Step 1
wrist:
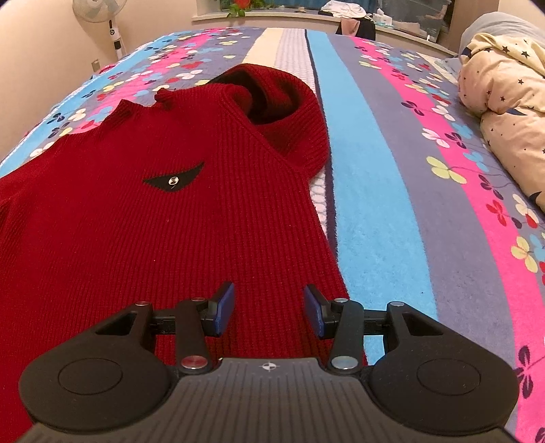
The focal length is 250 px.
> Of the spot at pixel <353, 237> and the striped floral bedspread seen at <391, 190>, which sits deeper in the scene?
The striped floral bedspread seen at <391, 190>
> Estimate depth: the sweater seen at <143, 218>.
242 millimeters
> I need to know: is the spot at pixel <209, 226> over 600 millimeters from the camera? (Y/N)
N
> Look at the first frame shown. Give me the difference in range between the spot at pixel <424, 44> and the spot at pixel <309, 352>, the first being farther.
1066 millimeters
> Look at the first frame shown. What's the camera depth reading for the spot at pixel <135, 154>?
308 millimeters
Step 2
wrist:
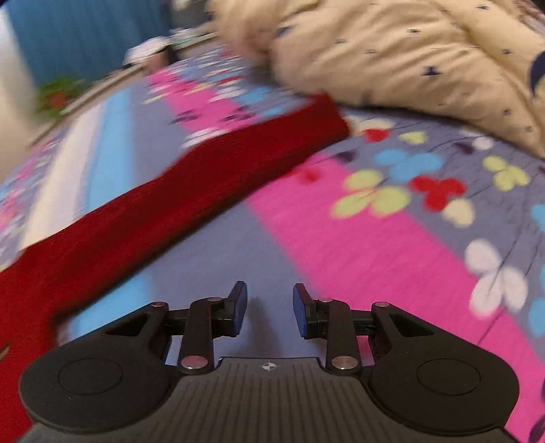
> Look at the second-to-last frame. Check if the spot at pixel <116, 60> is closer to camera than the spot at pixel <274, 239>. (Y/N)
N
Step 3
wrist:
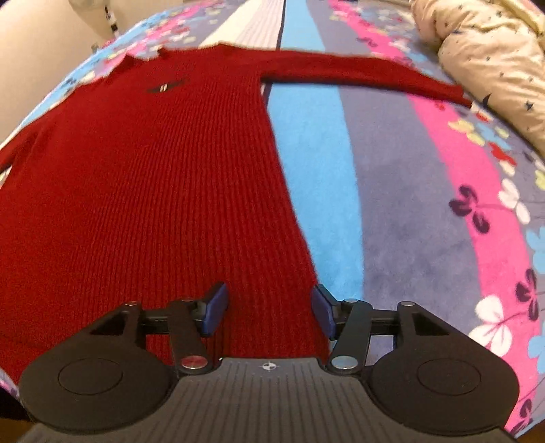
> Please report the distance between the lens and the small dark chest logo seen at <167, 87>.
349 millimeters
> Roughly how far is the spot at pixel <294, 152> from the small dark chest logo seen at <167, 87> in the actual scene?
260 millimeters
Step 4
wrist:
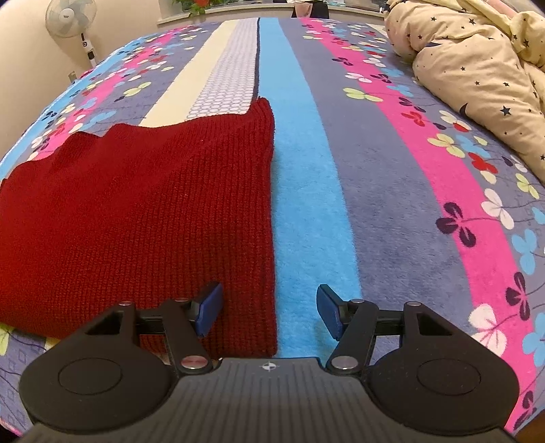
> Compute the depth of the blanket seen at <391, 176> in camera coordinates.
284 millimeters
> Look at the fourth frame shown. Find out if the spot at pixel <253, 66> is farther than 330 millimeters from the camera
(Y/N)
Y
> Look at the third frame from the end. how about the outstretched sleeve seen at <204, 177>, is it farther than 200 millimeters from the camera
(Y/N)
Y
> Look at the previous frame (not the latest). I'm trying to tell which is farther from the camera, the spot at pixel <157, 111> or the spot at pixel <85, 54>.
The spot at pixel <85, 54>
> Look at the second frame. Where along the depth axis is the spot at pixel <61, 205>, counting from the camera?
374 millimeters
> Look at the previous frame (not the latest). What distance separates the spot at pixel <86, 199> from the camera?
230 millimeters
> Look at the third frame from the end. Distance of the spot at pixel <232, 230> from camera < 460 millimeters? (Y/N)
Y
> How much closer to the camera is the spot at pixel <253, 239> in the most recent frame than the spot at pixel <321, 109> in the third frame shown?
144 millimeters
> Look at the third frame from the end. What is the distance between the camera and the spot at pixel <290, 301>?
178 millimeters
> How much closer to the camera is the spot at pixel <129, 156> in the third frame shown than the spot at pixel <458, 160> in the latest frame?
53 millimeters
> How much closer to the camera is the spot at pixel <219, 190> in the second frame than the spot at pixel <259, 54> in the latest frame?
337 millimeters
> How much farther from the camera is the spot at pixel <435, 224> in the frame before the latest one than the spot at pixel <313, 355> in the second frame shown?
63 millimeters
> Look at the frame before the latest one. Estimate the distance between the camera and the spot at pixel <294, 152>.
262 millimeters
